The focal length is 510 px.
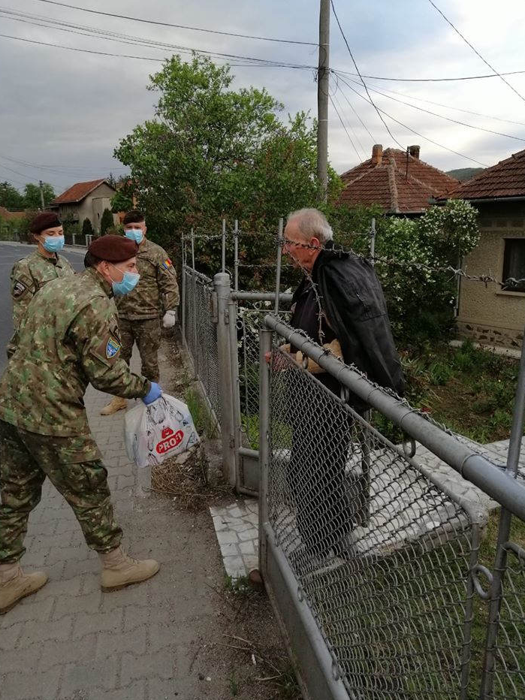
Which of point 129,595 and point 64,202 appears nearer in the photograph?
point 129,595

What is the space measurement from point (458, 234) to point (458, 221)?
25 centimetres

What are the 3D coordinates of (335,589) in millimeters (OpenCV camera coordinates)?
(263, 865, 1856)

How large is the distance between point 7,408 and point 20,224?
71324 millimetres

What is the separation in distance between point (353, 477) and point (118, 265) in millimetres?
1523

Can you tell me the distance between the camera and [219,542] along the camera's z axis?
320cm

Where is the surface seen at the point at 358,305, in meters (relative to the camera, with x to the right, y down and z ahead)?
(0.41, -0.19, 2.20)

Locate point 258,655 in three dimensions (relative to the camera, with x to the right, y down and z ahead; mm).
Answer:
(-17, 1409, 2375)

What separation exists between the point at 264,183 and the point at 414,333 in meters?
4.55

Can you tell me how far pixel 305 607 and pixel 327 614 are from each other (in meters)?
0.16

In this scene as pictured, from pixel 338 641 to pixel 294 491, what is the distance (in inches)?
25.7

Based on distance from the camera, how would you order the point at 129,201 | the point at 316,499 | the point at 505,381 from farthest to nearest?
1. the point at 129,201
2. the point at 505,381
3. the point at 316,499

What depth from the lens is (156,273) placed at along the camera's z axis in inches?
208

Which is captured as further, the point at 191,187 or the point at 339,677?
the point at 191,187

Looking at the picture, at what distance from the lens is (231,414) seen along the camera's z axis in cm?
364

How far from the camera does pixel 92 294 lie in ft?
7.76

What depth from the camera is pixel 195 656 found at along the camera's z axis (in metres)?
2.39

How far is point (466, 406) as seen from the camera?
6.61 meters

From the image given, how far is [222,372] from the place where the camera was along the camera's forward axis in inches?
142

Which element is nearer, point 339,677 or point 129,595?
point 339,677

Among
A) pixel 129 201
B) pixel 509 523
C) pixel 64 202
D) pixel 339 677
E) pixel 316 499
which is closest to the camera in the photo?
pixel 509 523

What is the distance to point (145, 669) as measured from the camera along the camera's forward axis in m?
2.31

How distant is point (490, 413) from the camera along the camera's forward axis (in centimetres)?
641
